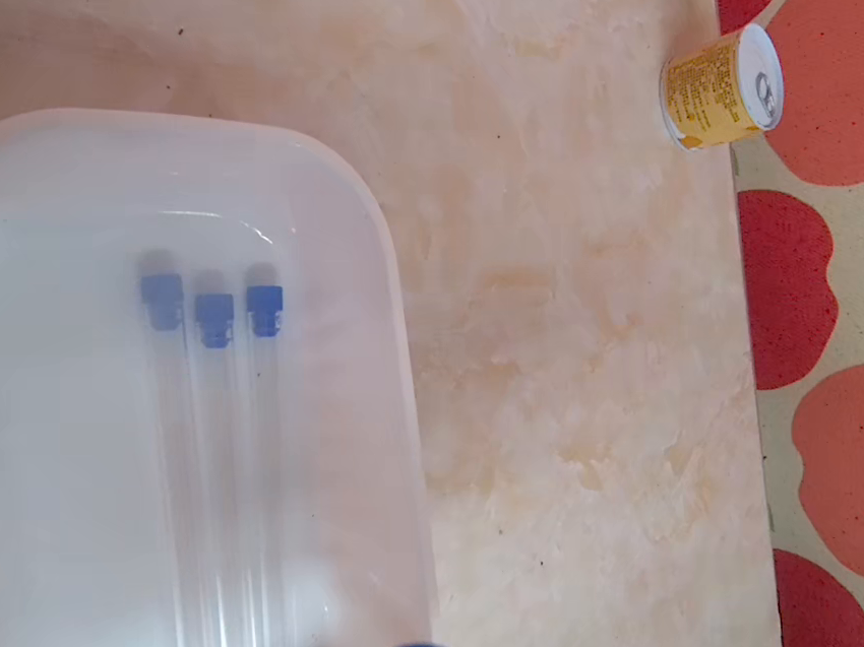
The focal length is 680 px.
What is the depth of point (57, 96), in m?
0.26
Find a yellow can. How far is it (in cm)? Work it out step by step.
Position in the image: (719, 84)
Edges: (664, 118), (780, 68)
Size in pixels = sqrt((780 - 664)^2 + (118 - 68)^2) = 126 px
True size: about 9.3 cm
Depth = focal length * true size / size in pixels = 680 * 9.3 / 126 = 50.2 cm
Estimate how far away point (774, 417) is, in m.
0.68
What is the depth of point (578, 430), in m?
0.45
